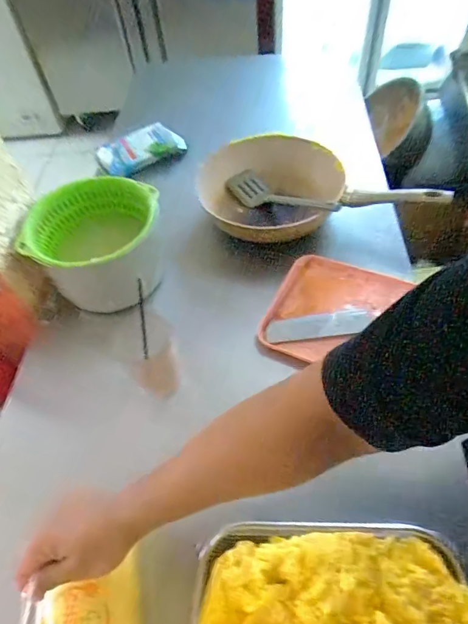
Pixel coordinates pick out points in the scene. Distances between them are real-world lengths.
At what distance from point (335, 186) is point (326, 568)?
753 mm

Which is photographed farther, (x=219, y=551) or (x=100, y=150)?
(x=100, y=150)

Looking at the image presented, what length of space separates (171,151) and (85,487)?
78.4cm

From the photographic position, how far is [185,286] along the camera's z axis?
77.7 cm

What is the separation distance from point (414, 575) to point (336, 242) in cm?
54.4

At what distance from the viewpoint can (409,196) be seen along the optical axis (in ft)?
2.41

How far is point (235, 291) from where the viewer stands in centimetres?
82.9

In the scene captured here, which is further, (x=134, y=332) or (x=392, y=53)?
(x=392, y=53)

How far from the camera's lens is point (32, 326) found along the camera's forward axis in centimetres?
76.0

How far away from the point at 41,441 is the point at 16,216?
42.0 centimetres

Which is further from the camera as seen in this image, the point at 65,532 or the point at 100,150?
the point at 100,150

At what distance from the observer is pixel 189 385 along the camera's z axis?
2.736 feet

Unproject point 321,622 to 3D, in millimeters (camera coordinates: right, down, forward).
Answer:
(89, 314, 417)

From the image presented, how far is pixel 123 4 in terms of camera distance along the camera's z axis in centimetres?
210.3

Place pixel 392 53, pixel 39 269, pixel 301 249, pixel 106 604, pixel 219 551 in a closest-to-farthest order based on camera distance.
pixel 106 604, pixel 219 551, pixel 39 269, pixel 301 249, pixel 392 53

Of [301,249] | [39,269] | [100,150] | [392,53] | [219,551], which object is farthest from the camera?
[392,53]

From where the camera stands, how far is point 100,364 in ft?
2.63

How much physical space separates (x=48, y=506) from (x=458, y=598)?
2.262 ft

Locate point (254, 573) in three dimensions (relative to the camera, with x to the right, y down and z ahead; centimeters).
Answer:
(2.3, 28.0, 44.3)

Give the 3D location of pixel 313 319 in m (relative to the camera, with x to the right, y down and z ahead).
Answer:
(0.134, 0.013, 0.698)

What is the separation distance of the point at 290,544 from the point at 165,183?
0.94 m

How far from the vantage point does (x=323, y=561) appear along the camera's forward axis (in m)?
0.45

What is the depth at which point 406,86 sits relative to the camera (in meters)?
1.47
